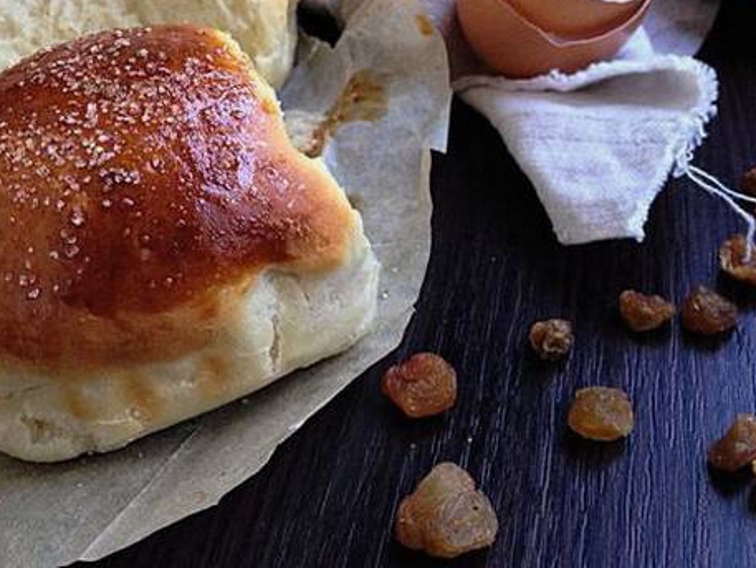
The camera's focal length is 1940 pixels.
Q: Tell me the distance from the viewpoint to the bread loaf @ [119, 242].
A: 351 mm
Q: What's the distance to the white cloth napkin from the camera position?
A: 433 mm
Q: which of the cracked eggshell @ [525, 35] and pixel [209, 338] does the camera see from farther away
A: The cracked eggshell @ [525, 35]
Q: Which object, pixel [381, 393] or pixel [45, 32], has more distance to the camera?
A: Pixel [45, 32]
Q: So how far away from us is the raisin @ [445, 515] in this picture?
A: 347 mm
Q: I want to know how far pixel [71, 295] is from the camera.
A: 349 mm
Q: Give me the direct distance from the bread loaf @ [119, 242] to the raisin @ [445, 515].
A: 76 mm
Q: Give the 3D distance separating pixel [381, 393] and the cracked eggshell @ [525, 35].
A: 100 mm
